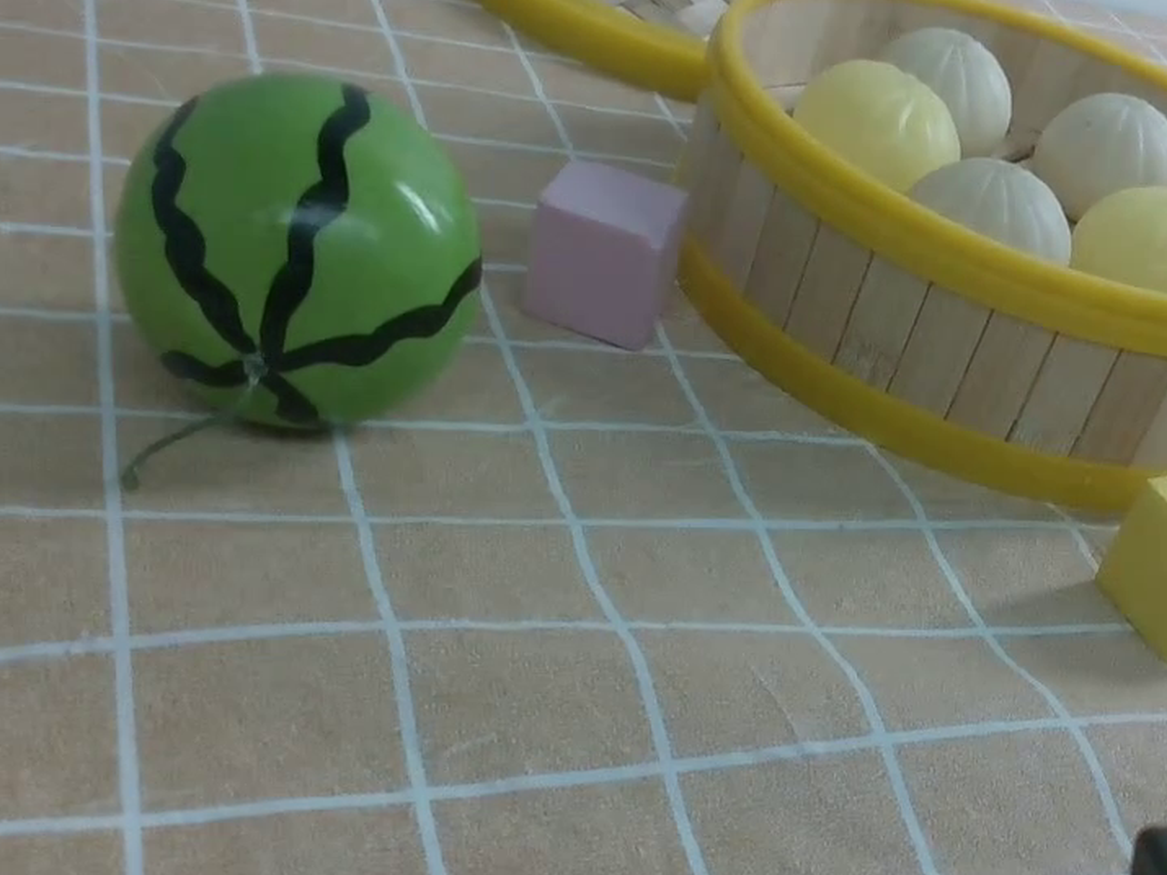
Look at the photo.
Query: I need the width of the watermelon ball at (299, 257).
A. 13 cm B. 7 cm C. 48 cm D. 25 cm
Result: B.
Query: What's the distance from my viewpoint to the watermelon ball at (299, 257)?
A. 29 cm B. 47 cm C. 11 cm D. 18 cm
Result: A.
